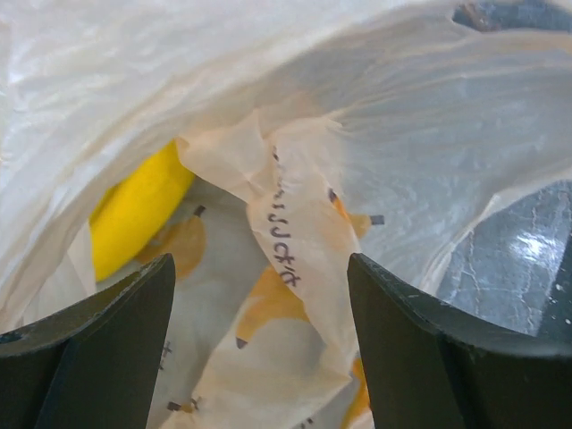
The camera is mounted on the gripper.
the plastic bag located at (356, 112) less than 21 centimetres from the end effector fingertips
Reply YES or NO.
YES
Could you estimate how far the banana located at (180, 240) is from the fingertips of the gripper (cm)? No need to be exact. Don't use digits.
ten centimetres
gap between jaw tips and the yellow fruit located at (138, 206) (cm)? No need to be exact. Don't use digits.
nine centimetres
